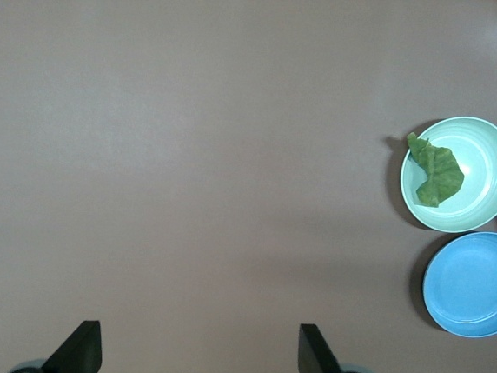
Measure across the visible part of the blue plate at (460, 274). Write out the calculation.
Real span ≈ 18.2 cm
Opposite edges: (460, 237), (460, 335)
Apparent span = 335 - 237 = 98 px
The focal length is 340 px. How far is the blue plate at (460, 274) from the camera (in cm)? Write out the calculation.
Distance from the camera = focal length · real span / apparent span = 340 · 18.2 / 98 = 63.1 cm
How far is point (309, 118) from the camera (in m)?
0.589
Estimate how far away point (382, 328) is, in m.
0.636
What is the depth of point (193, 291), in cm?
62.9
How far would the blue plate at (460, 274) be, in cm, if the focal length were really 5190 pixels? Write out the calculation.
Distance from the camera = focal length · real span / apparent span = 5190 · 18.2 / 98 = 963.9 cm
